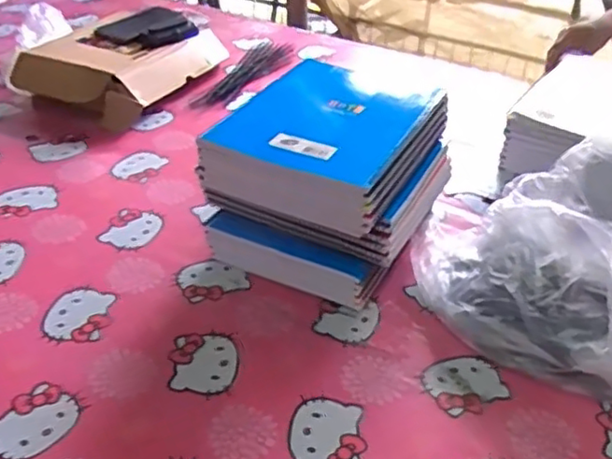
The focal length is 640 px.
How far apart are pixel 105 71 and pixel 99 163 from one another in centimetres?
17.4

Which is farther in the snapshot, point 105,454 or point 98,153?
point 98,153

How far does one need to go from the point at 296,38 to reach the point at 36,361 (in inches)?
37.40

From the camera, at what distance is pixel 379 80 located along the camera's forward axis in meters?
1.434

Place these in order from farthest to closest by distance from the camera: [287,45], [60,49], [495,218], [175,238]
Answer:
[287,45] → [60,49] → [175,238] → [495,218]

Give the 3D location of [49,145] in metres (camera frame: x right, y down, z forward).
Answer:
(-0.399, -0.132, 1.039)

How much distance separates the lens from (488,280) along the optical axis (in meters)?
0.689

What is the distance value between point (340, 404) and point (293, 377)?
0.058 meters

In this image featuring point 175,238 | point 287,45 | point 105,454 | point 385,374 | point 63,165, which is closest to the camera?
point 105,454

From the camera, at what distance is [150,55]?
3.765 feet

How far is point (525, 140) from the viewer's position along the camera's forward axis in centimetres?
95.3

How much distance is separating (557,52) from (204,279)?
73.9 cm

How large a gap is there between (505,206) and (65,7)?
124.3cm

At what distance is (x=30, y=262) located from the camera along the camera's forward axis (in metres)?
0.810

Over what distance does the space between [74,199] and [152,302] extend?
0.825 ft

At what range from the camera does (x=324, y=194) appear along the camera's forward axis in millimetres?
660

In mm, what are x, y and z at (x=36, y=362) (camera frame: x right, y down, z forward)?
(-277, 138, 684)

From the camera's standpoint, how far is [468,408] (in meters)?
0.629

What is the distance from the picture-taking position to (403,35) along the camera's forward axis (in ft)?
7.333

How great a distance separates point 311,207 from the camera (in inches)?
26.75

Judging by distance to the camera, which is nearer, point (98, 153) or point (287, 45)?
point (98, 153)

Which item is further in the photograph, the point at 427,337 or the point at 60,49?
the point at 60,49

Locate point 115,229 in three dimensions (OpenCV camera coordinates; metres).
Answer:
(-0.248, 0.000, 0.863)
